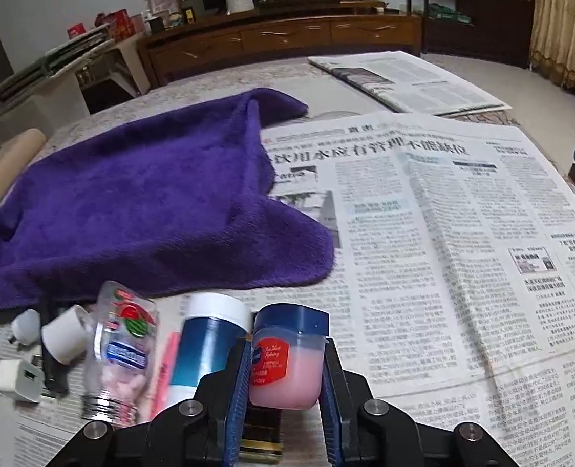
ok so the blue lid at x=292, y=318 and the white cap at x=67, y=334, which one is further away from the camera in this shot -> The white cap, it's more distant.
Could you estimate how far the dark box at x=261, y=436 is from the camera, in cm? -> 11.9 cm, roughly.
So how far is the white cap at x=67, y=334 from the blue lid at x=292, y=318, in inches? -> Best guess: 5.8 in.
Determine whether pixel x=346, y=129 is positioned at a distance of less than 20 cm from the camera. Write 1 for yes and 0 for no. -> 0
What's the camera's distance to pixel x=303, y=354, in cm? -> 9.9 cm from the camera.
